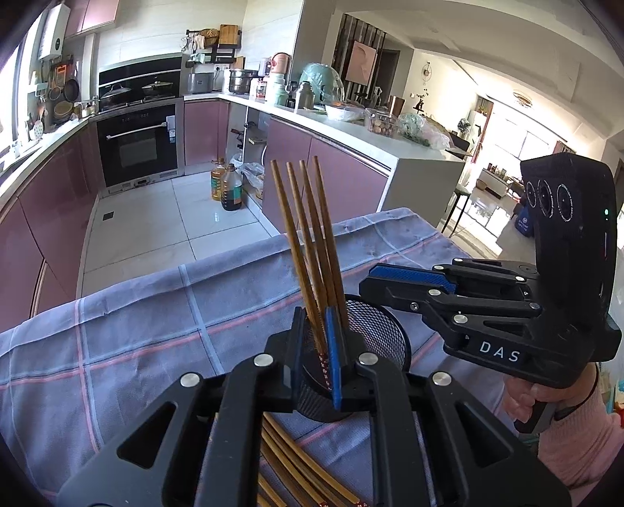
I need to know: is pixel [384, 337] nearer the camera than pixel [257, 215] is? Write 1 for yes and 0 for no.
1
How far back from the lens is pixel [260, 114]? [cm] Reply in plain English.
Maybe 132 cm.
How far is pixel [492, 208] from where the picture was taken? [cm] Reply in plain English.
Roughly 328 cm.
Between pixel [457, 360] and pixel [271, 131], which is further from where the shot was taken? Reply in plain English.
Pixel [271, 131] is farther.
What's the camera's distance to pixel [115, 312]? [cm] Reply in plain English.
Around 20 cm.
